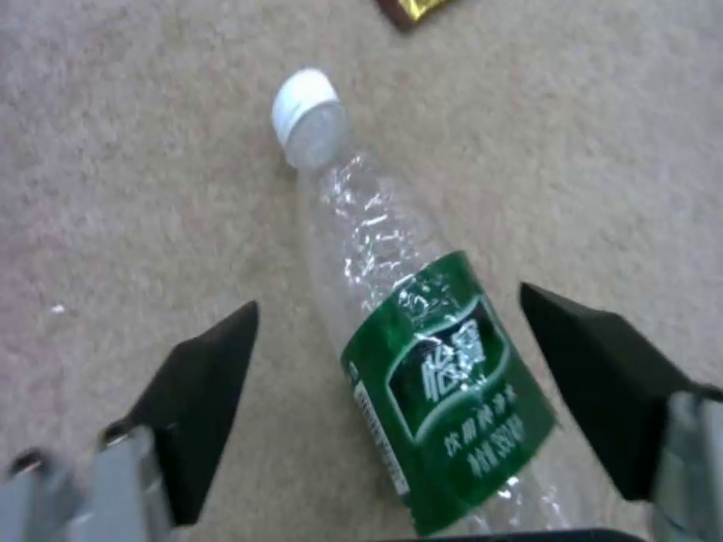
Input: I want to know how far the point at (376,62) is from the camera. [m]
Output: 0.229 m
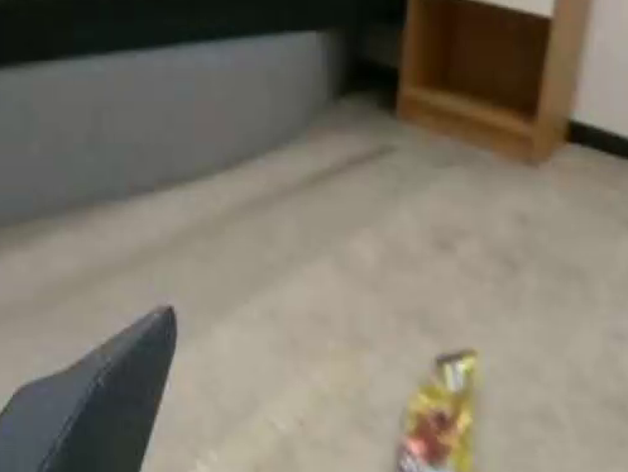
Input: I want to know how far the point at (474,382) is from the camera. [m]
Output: 0.749 m
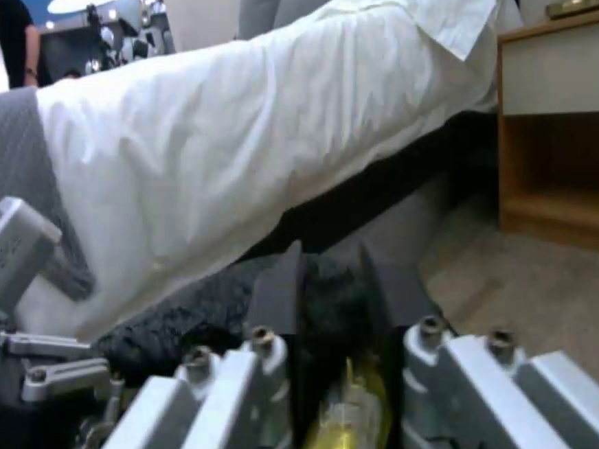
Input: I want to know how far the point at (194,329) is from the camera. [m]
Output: 0.218 m
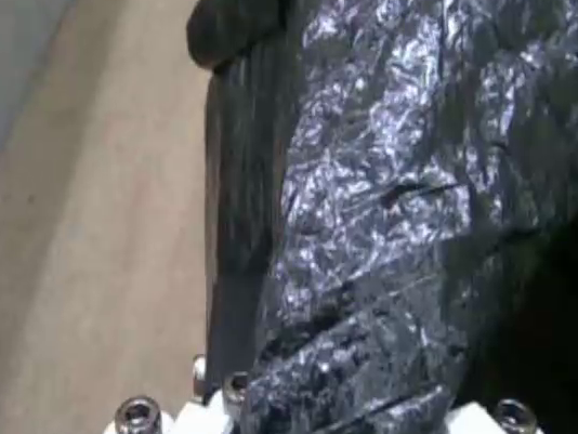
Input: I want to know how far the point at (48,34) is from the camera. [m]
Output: 0.636 m
